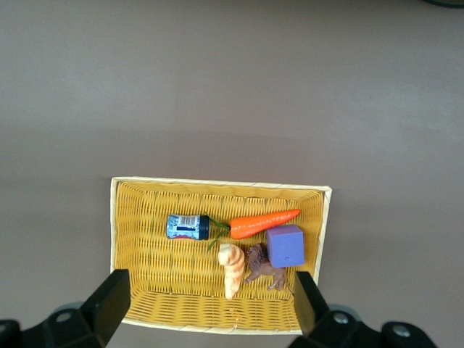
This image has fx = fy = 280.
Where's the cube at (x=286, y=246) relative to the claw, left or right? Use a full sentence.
The lateral correction needed for the cube at (x=286, y=246) is to the right.

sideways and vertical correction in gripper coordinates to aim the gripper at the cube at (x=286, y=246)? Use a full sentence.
The in-plane displacement from the gripper axis to the cube at (x=286, y=246) amounts to 11.0 cm to the right and 11.1 cm down.

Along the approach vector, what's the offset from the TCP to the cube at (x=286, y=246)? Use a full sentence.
The gripper's remaining advance to be level with the cube at (x=286, y=246) is 33.7 cm.

